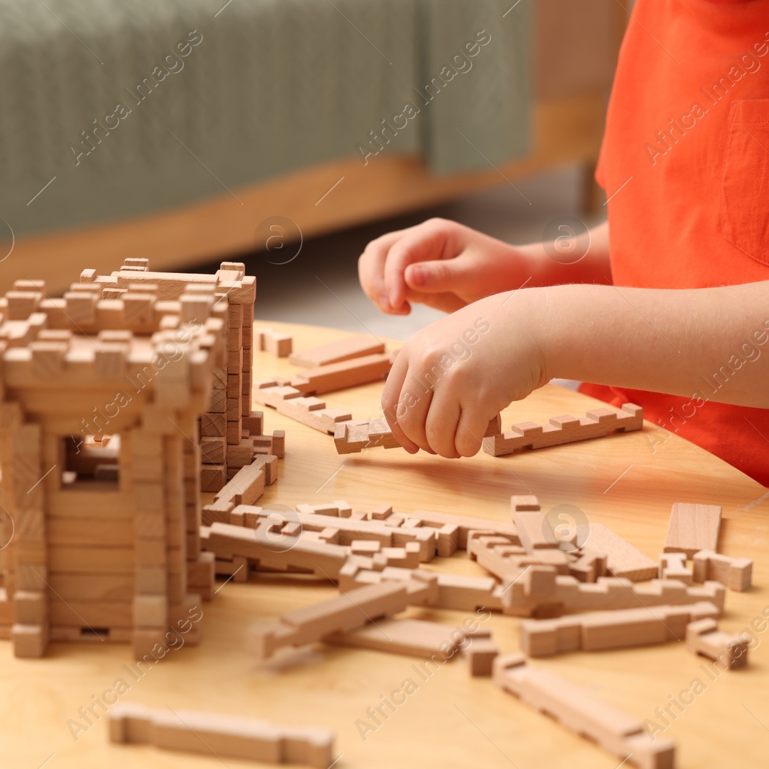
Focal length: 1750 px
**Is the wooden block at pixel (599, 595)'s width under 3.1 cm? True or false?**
true

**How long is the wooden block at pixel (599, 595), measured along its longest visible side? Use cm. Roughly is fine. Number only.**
10

